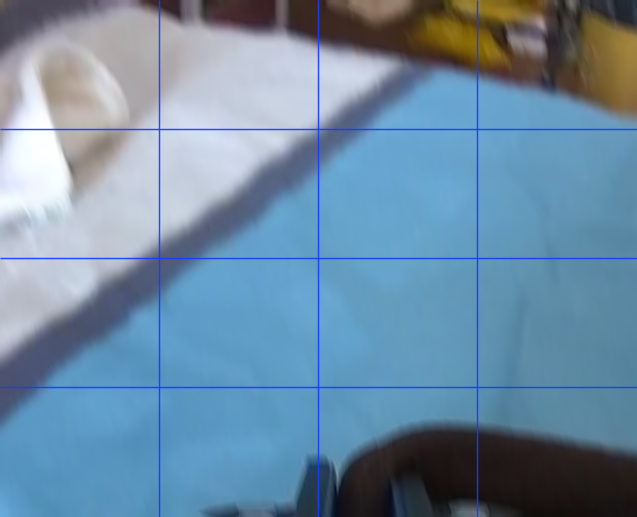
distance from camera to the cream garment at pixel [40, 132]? I'd say 37.8 cm.
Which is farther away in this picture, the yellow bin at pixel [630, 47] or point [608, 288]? Probably the yellow bin at pixel [630, 47].
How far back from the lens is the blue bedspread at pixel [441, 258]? I'd estimate 34.4 cm.
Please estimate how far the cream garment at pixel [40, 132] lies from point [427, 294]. My estimate is 23.1 cm.
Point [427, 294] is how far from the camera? About 32.3 cm from the camera.
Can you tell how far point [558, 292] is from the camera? It's 32.3 cm away.
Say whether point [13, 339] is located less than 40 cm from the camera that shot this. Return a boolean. true
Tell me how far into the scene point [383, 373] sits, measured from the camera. It's 28.4 cm away.
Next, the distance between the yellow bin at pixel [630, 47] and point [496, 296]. About 114.2 cm.
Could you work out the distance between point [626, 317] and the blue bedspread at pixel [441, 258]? Around 9.4 cm, point to point.
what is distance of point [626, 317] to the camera 30.9 cm.
